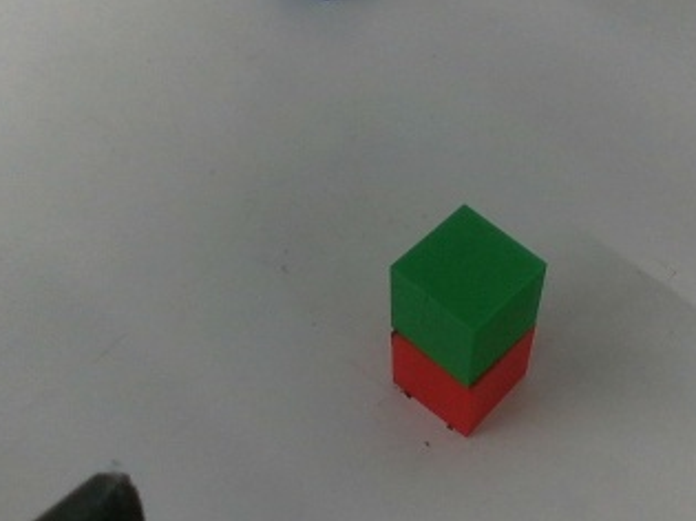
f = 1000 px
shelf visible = no
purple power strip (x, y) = can't see any purple power strip
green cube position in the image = (x=465, y=283)
